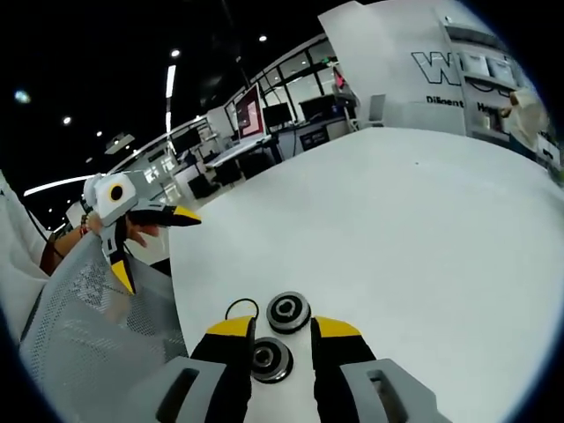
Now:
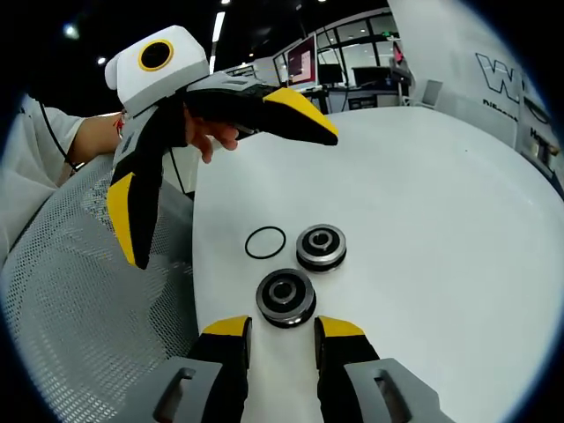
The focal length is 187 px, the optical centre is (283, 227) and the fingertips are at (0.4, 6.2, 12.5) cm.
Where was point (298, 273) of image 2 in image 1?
[273, 340]
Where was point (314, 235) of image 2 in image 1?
[279, 305]
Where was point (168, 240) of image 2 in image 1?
[151, 315]
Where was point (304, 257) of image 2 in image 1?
[275, 325]
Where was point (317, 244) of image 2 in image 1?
[284, 312]
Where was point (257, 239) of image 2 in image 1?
[234, 311]
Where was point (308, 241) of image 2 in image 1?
[276, 311]
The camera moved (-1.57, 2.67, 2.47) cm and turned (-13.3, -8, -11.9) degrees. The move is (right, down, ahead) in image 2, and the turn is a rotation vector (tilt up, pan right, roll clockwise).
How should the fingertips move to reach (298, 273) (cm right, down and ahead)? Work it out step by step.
Same point in image 1: (273, 340)
Lens distortion: too large to triangulate
Estimated depth ≈ 13.5 cm
Right of the camera = (x - centre x) × depth / focal length = (298 - 283) × 13.5 / 187 = 1.1 cm
Down from the camera = (y - centre y) × depth / focal length = (273 - 227) × 13.5 / 187 = 3.3 cm
Offset = (right, down, depth) - fingertips = (1.1, 3.3, 13.5) - (0.4, 6.2, 12.5) = (0.7, -2.9, 1.0) cm
Between the fingers? no
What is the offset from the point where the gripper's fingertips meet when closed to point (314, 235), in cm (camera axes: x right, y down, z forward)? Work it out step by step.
Same point in image 1: (279, 305)
Lens distortion: too large to triangulate
Estimated depth ≈ 15.4 cm
Right of the camera = (x - centre x) × depth / focal length = (314 - 283) × 15.4 / 187 = 2.6 cm
Down from the camera = (y - centre y) × depth / focal length = (235 - 227) × 15.4 / 187 = 0.7 cm
Offset = (right, down, depth) - fingertips = (2.6, 0.7, 15.4) - (0.4, 6.2, 12.5) = (2.2, -5.5, 2.9) cm
Between the fingers? no
